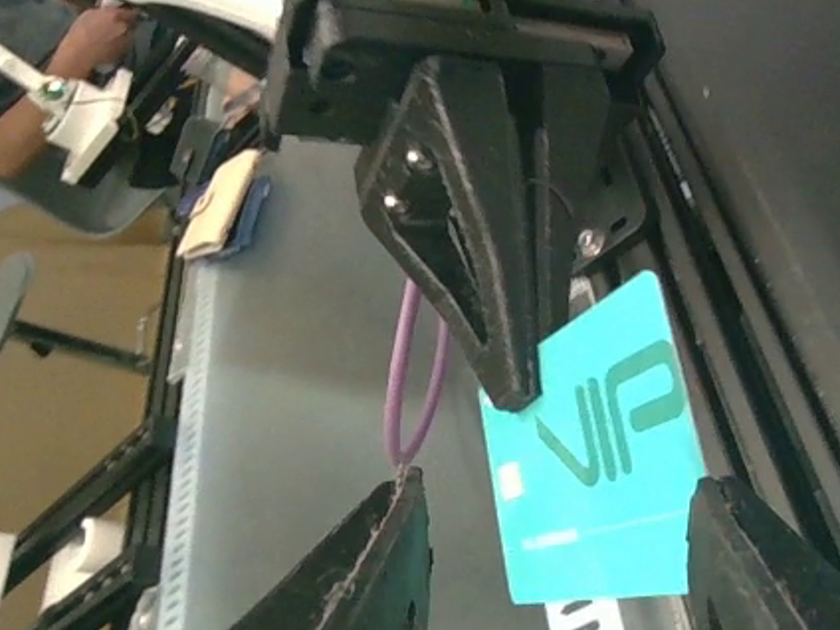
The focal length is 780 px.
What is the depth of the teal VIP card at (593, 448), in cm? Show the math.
True span ≈ 5.3 cm
Opposite edges: (572, 322), (618, 597)
Span in pixels = √((618 - 572)² + (597 - 322)²) = 279 px
Distance = focal length × true span / span in pixels = 780 × 5.3 / 279 = 14.8 cm
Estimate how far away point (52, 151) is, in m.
1.35
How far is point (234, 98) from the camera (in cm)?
91.1
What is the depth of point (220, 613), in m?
0.54
